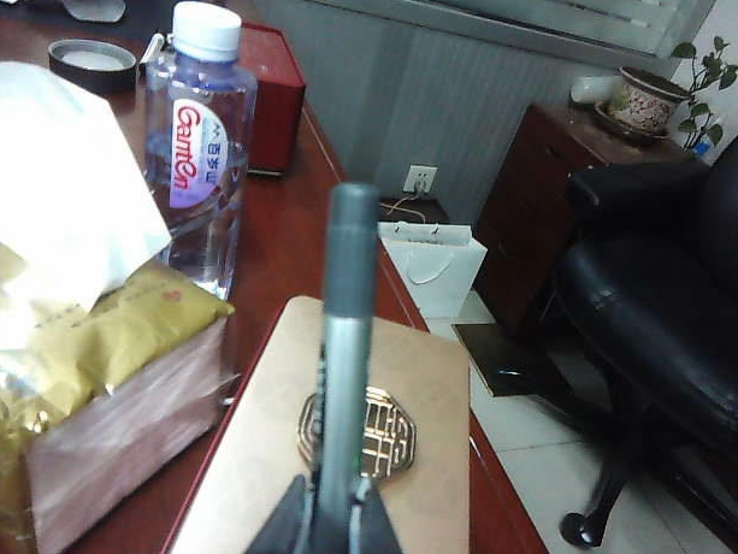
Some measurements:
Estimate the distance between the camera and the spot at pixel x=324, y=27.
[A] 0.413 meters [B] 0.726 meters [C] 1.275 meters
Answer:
C
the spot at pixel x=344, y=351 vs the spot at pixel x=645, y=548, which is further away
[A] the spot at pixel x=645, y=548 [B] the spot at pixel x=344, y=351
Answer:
A
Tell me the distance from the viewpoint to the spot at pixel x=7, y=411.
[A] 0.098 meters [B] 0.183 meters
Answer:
B
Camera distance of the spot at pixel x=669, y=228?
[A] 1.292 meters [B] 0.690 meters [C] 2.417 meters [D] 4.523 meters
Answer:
A
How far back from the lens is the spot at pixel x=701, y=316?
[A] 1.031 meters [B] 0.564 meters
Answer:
A
